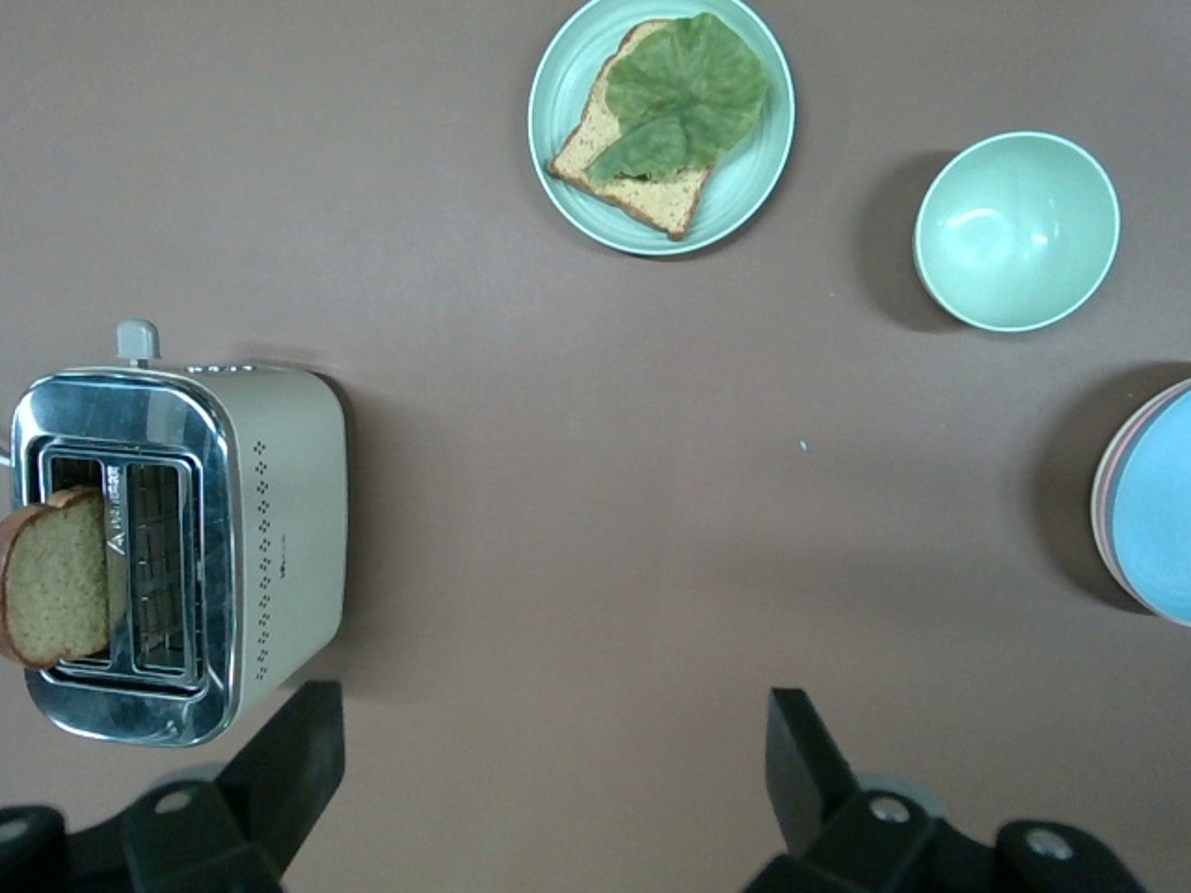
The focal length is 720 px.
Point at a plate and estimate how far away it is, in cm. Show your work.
Position in the image: (741, 181)
Edges: (529, 127), (793, 127)
Apparent size = 793 - 529 = 264 px
Actual size ≈ 19.9 cm
Depth = focal length × actual size / apparent size = 720 × 19.9 / 264 = 54.3 cm
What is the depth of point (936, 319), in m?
0.56
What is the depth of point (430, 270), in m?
0.59
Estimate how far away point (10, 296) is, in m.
0.62
